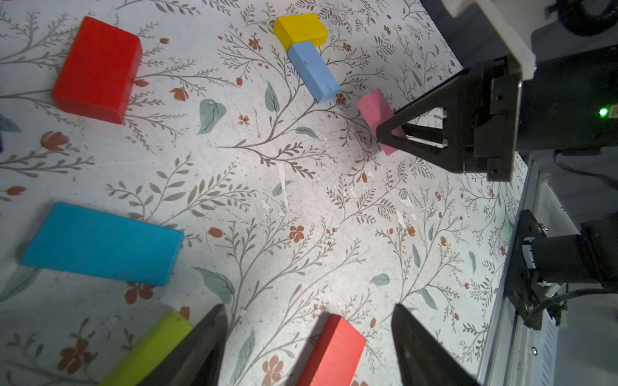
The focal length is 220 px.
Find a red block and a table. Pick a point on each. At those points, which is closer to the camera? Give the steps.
Red block: pixel (334, 351), depth ≈ 15.1 cm
Table: pixel (301, 200), depth ≈ 19.2 cm
Depths: 15.1 < 19.2
Answer: red block
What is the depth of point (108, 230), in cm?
11.4
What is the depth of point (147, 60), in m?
0.164
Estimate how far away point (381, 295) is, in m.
0.203
